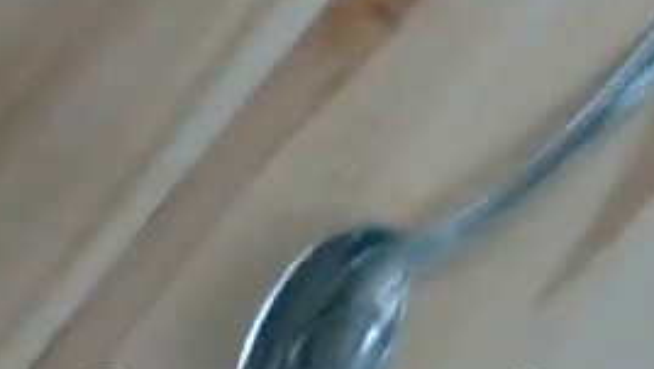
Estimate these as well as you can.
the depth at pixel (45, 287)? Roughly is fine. 14 cm
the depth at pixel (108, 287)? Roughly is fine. 14 cm
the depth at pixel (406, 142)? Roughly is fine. 18 cm
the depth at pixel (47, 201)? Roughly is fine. 13 cm
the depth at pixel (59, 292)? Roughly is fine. 14 cm
